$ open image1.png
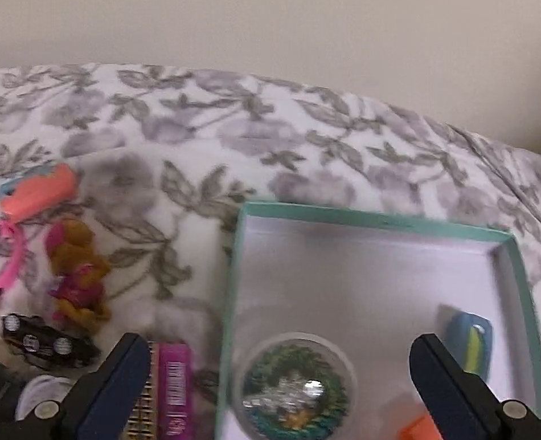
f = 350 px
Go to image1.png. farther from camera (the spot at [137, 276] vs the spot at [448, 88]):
The spot at [448, 88]
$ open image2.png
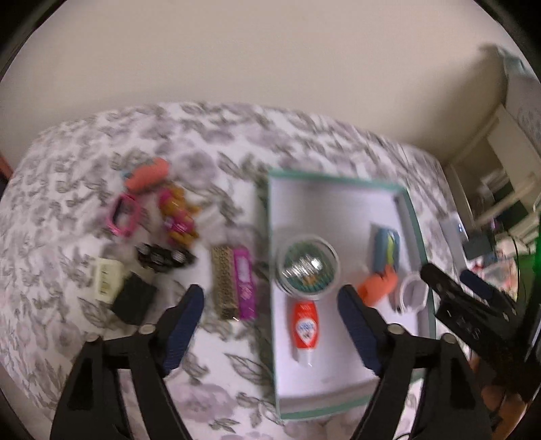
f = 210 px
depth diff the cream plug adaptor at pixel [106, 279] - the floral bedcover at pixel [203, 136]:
-12.8cm
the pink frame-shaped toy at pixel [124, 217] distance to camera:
24.0cm
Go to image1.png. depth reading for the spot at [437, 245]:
26.6cm
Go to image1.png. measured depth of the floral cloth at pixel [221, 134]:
31.8cm
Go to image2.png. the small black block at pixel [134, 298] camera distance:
17.2cm
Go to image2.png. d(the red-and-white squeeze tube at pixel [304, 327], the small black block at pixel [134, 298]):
18.0cm
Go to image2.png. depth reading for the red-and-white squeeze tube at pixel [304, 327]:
19.9cm
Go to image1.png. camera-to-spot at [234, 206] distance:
27.2cm
